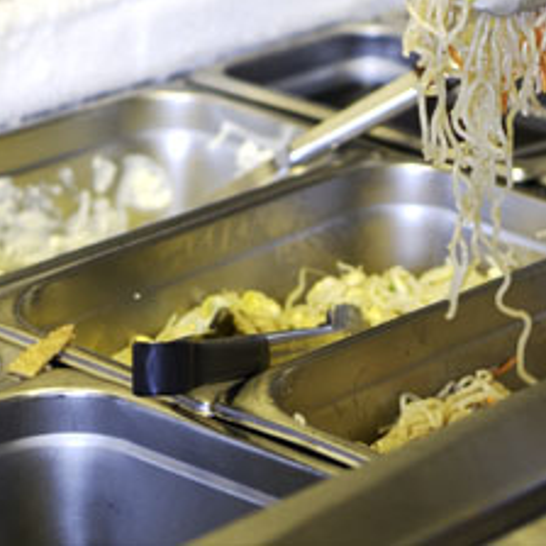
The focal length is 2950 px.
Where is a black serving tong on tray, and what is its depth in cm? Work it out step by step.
Position in the image: (227, 352)
Endpoints: (132, 376), (361, 320)
Size in pixels = √((361 - 132)² + (376 - 320)²) = 236 px
Actual size ≈ 11.6 cm
Depth = focal length · actual size / size in pixels = 2950 · 11.6 / 236 = 145.0 cm
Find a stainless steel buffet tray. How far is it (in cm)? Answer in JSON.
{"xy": [262, 252], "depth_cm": 171.6}
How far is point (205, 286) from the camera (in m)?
1.686
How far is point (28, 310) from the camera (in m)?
1.559
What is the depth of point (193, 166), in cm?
182.3
